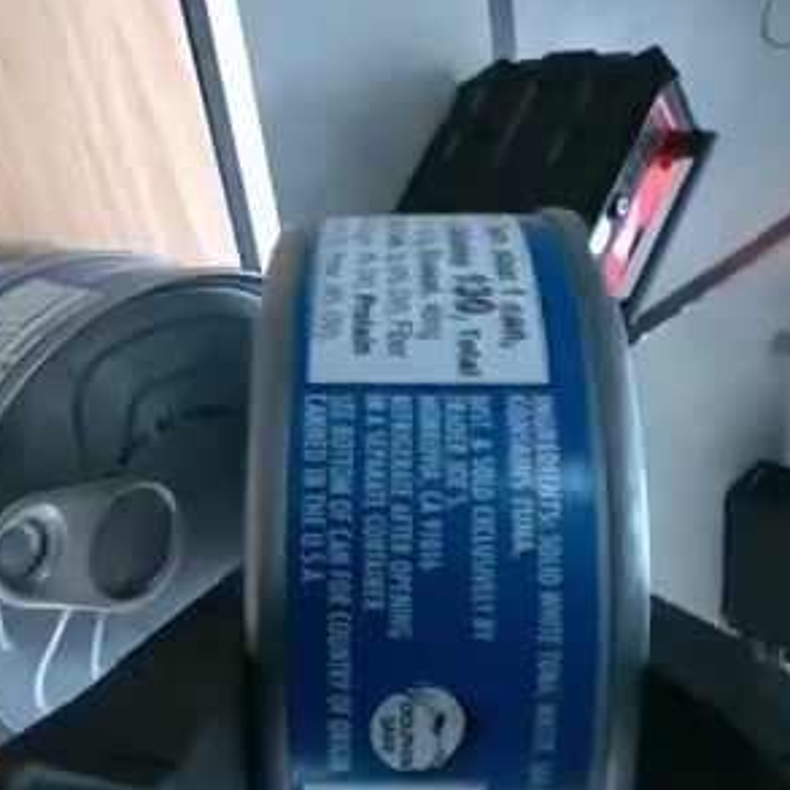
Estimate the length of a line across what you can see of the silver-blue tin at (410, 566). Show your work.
Actual span: about 3.4 cm
Edges: (246, 566), (645, 566)
Apparent span = 645 - 246 = 399 px
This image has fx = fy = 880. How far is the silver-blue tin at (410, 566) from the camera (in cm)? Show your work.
Depth = focal length * actual span / apparent span = 880 * 3.4 / 399 = 7.5 cm
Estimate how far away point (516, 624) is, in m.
0.073
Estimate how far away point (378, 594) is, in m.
0.073
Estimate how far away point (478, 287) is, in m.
0.087
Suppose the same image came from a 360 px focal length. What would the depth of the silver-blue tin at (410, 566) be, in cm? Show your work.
Depth = focal length * actual span / apparent span = 360 * 3.4 / 399 = 3.1 cm
